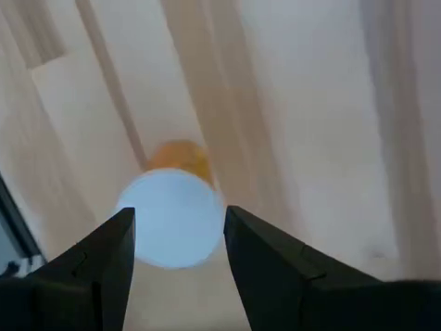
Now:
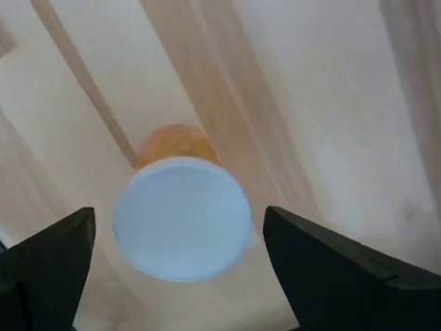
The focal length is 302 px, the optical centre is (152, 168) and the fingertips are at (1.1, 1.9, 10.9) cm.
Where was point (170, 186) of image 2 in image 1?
[163, 191]
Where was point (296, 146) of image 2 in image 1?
[281, 174]
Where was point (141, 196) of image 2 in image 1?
[140, 194]
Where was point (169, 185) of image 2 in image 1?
[163, 190]
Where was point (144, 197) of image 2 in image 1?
[143, 195]
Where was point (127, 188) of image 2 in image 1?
[131, 187]
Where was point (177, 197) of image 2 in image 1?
[168, 201]
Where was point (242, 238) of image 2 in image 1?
[213, 244]
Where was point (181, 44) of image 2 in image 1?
[198, 73]
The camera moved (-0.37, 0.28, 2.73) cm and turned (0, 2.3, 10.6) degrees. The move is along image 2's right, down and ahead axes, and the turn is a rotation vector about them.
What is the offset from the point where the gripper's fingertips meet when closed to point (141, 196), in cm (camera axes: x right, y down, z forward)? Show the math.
In image 1: (140, 194)
Lens distortion: small
Corrected for the turn = (140, 194) rotated by (0, -2.3, -10.6) degrees = (133, 197)
Disparity in x = 133 − 141 = -8 px, too small to triangulate
Estimated depth ≈ 9.6 cm
Right of the camera = (x − centre x) × depth ÷ focal length = (141 − 152) × 9.6 ÷ 302 = -0.3 cm
Down from the camera = (y − centre y) × depth ÷ focal length = (196 − 168) × 9.6 ÷ 302 = 0.9 cm
Offset = (right, down, depth) − fingertips = (-0.3, 0.9, 9.6) − (1.1, 1.9, 10.9) = (-1.4, -1.0, -1.3) cm
Between the fingers? maybe
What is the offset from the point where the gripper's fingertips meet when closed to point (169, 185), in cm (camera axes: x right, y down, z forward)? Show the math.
In image 1: (163, 190)
Lens distortion: small
Corrected for the turn = (163, 190) rotated by (0, -2.3, -10.6) degrees = (155, 189)
Disparity in x = 155 − 169 = -14 px
Pixels from centre = 155 − 152 = 3 px
Depth = (focal length × move right − pixels from centre × move ahead) ÷ disparity = (302 × (-0.37) − 3 × 2.73) ÷ (-14) = (-111.74 − 8.19) ÷ (-14) = -119.93 ÷ (-14) = 8.6 cm
Right of the camera = (x − centre x) × depth ÷ focal length = (169 − 152) × 8.6 ÷ 302 = 0.5 cm
Down from the camera = (y − centre y) × depth ÷ focal length = (185 − 168) × 8.6 ÷ 302 = 0.5 cm
Offset = (right, down, depth) − fingertips = (0.5, 0.5, 8.6) − (1.1, 1.9, 10.9) = (-0.6, -1.4, -2.3) cm
Between the fingers? no
